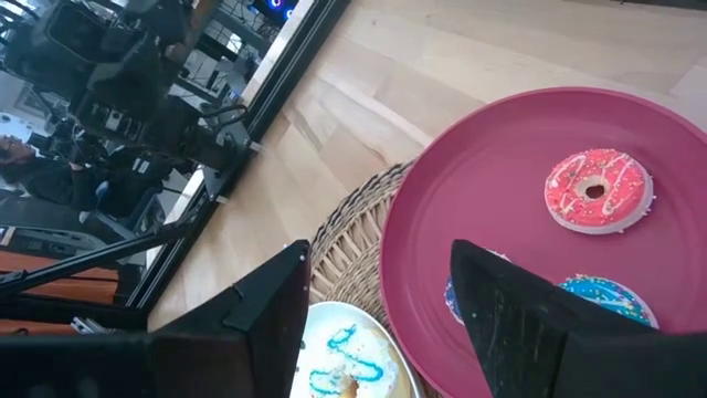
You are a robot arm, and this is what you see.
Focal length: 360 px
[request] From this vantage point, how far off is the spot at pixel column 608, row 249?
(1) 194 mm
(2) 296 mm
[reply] (1)
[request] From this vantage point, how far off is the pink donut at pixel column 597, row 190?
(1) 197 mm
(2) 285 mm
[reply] (1)
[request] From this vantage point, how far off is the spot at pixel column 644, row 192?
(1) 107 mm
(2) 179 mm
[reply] (2)
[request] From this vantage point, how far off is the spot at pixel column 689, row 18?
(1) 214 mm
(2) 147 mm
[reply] (1)
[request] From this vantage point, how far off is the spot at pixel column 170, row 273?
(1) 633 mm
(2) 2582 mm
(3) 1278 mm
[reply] (1)
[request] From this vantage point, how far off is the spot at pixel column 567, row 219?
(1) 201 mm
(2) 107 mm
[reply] (1)
